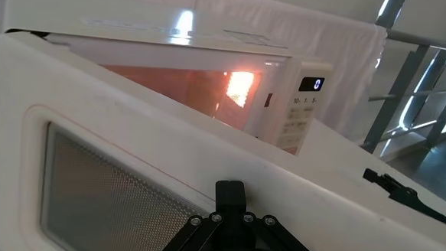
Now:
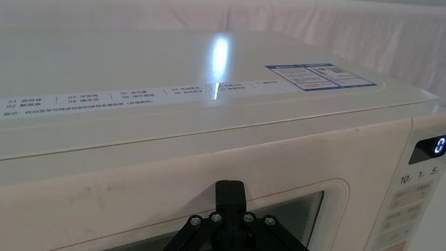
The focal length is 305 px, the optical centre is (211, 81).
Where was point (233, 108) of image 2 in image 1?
[206, 41]
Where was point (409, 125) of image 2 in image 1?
[299, 66]
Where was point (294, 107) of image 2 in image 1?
[239, 47]
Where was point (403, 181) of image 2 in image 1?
[295, 102]
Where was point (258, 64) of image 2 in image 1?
[219, 29]
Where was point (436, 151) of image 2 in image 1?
[315, 87]
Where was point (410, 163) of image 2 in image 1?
[299, 90]
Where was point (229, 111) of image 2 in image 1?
[204, 42]
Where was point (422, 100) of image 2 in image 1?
[310, 57]
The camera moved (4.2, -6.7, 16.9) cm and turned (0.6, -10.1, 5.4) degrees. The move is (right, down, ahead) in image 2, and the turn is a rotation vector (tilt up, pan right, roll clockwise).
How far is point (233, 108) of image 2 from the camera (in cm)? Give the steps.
In image 1: (206, 41)
Lens distortion: small
Without the rotation = (206, 41) rotated by (-0.6, 10.1, -5.4) degrees = (256, 42)
Disparity in y = 42 - 108 = -66 px
Pixels from centre = 42 - 81 = -39 px
Depth = (focal length * move down - pixels from centre * move ahead) / disparity = (305 * (-6.7) - (-39) * 16.9) / (-66) = (-2043.5 - (-659.1)) / (-66) = -1384.4 / (-66) = 21.0 cm
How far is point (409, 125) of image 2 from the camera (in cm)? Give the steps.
In image 1: (299, 66)
Lens distortion: small
Without the rotation = (299, 66) rotated by (-0.6, 10.1, -5.4) degrees = (359, 57)
Disparity in y = 57 - 125 = -68 px
Pixels from centre = 57 - 81 = -24 px
Depth = (focal length * move down - pixels from centre * move ahead) / disparity = (305 * (-6.7) - (-24) * 16.9) / (-68) = (-2043.5 - (-405.6)) / (-68) = -1637.9 / (-68) = 24.1 cm
